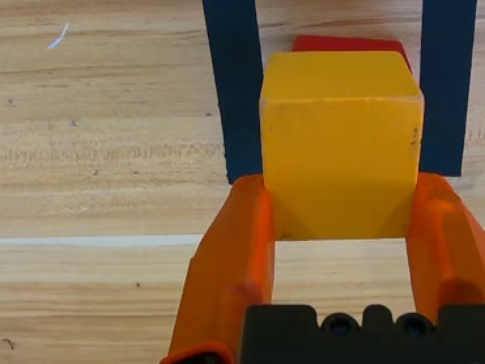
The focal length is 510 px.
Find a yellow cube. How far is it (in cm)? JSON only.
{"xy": [339, 147], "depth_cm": 12.8}
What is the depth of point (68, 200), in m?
0.24
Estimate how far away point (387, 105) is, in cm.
12.3
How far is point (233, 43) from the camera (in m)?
0.20
